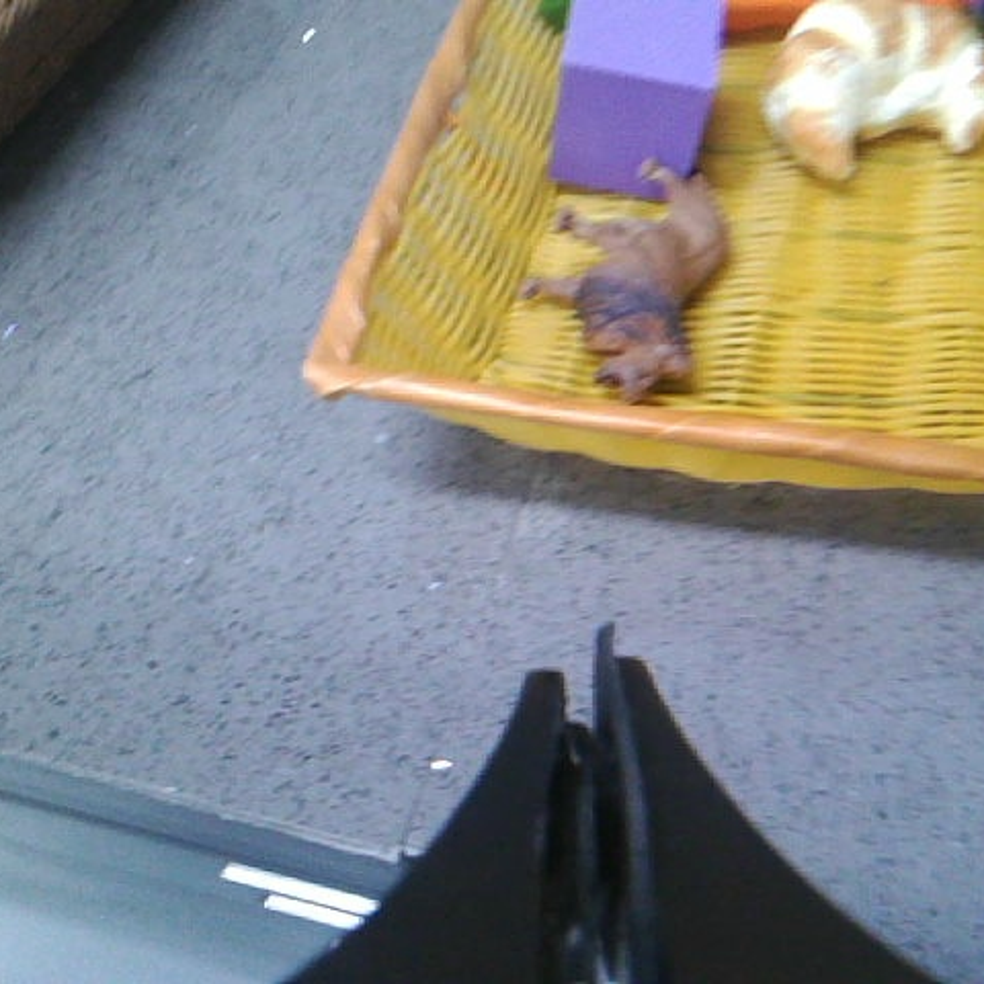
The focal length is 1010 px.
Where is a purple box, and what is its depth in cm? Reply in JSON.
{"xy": [642, 60], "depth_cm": 39.0}
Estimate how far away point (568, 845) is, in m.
0.078
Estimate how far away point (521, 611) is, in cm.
34.2
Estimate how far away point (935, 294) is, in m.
0.400
